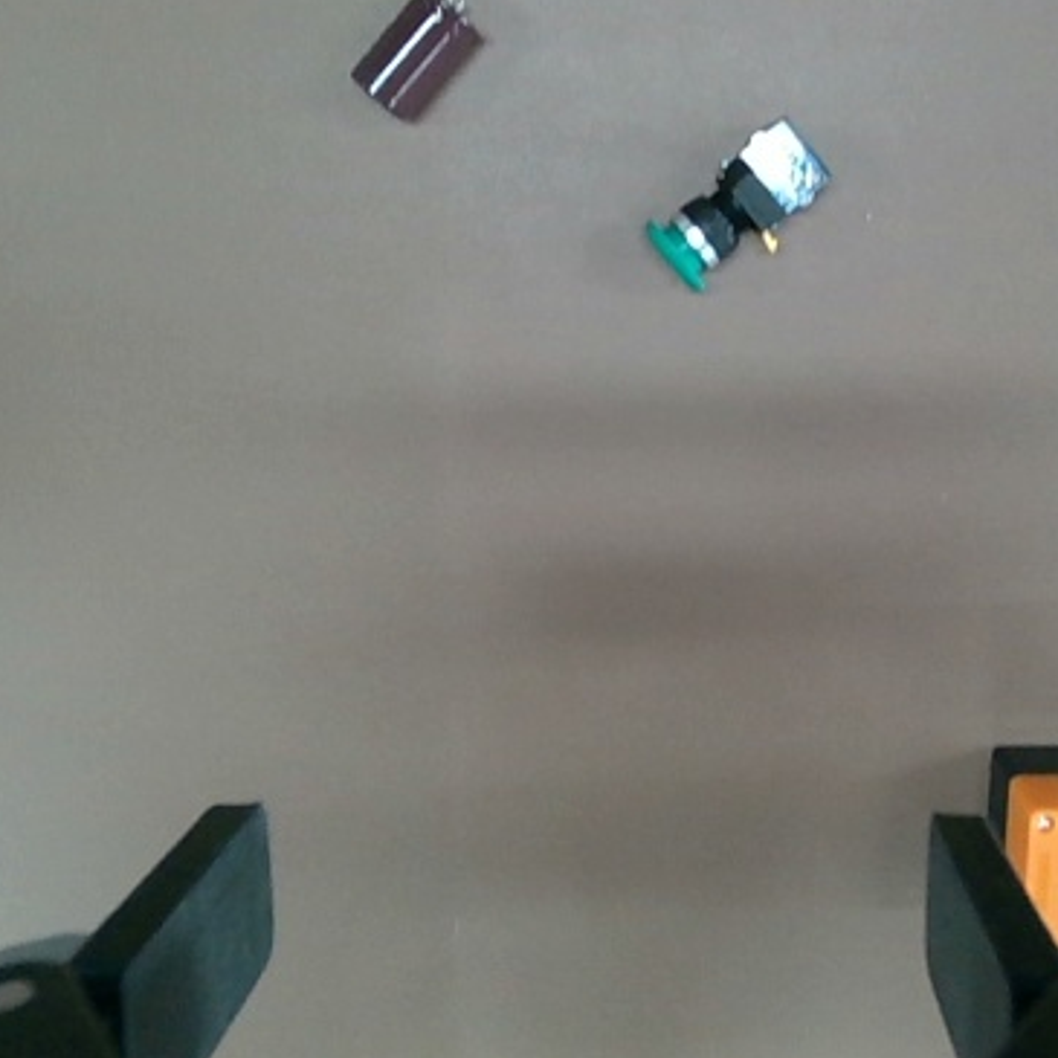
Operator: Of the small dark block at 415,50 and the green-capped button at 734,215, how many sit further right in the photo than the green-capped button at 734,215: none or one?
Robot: none
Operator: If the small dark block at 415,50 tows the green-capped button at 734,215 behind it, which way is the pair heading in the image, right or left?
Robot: left
